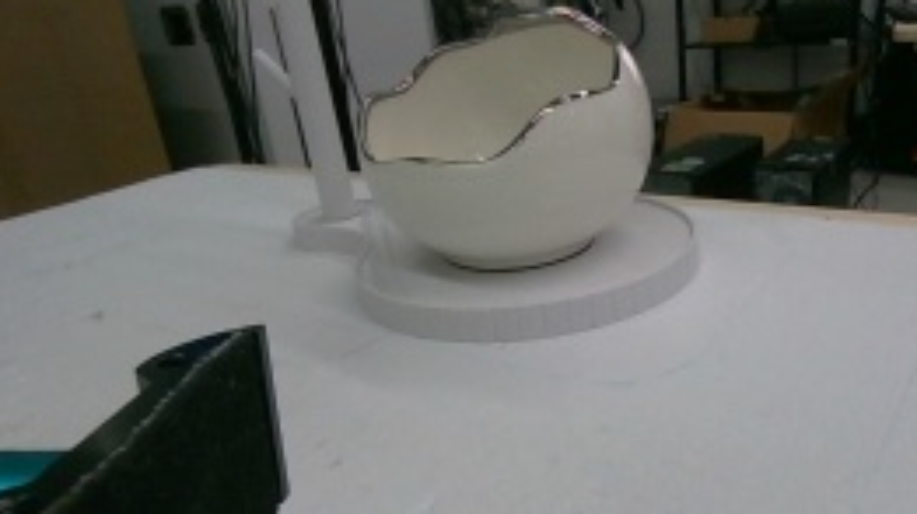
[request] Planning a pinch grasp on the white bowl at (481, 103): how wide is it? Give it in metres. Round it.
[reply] around 0.12 metres
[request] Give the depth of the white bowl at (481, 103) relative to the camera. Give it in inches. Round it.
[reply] around 15 inches
